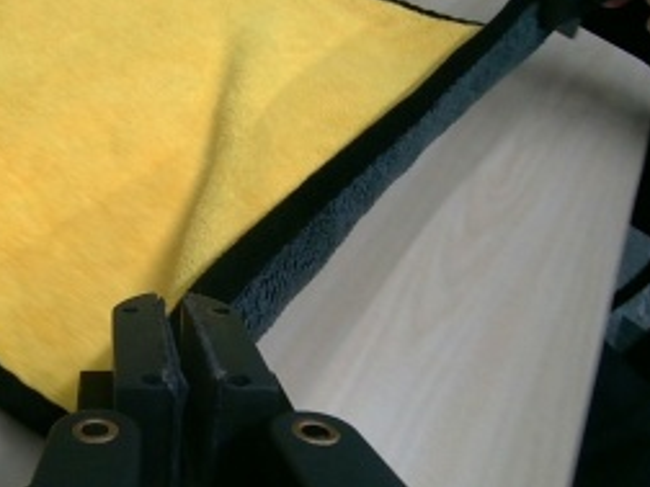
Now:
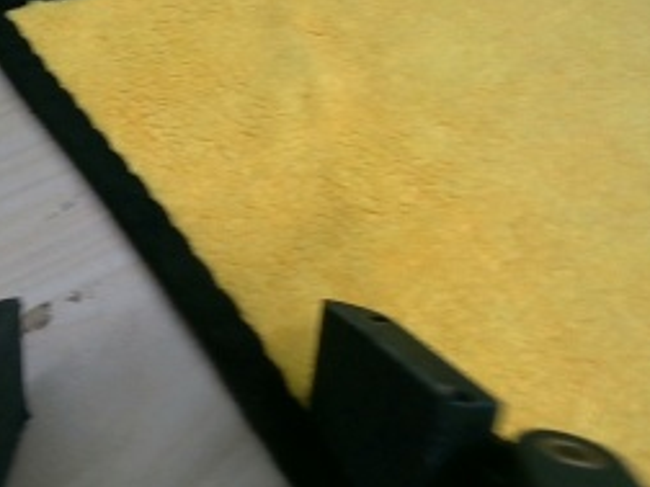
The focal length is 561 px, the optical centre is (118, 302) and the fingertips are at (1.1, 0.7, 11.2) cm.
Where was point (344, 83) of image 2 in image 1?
out of view
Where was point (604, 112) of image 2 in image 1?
[91, 93]
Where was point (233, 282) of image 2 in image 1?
out of view
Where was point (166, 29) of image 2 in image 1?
out of view
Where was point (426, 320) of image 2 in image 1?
out of view
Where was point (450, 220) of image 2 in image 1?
out of view
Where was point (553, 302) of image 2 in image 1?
[47, 196]
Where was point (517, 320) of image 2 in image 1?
[26, 208]
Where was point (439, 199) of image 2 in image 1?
out of view
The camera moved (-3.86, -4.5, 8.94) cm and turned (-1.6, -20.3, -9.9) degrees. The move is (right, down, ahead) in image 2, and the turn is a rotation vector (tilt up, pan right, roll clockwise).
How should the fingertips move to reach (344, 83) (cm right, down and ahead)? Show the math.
Match in image 1: out of view, so can't triangulate
Estimated depth ≈ 15.7 cm
Right of the camera = (x − centre x) × depth ÷ focal length = (344 − 118) × 15.7 ÷ 561 = 6.3 cm
Down from the camera = (y − centre y) × depth ÷ focal length = (83 − 302) × 15.7 ÷ 561 = -6.1 cm
Offset = (right, down, depth) − fingertips = (6.3, -6.1, 15.7) − (1.1, 0.7, 11.2) = (5.2, -6.8, 4.5) cm
Would the fingertips close on that exact spot? no
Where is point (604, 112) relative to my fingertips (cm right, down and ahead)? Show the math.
Match in image 1: (91, 93)
Lens distortion: small
Corrected for the turn = (91, 93) rotated by (1.6, 20.3, 9.9) degrees = (337, 78)
Shift in x = 337 − 604 = -267 px
Pixels from centre = 337 − 118 = 219 px
Depth = (focal length × move right − pixels from centre × move ahead) ÷ shift = (561 × (-3.86) − 219 × 8.94) ÷ (-267) = (-2165.46 − 1957.86) ÷ (-267) = -4123.32 ÷ (-267) = 15.4 cm
Right of the camera ≈ 13.5 cm
Down from the camera ≈ -5.3 cm
Offset = (right, down, depth) − fingertips = (13.5, -5.3, 15.4) − (1.1, 0.7, 11.2) = (12.4, -6.0, 4.2) cm
Would the fingertips close on that exact spot? no
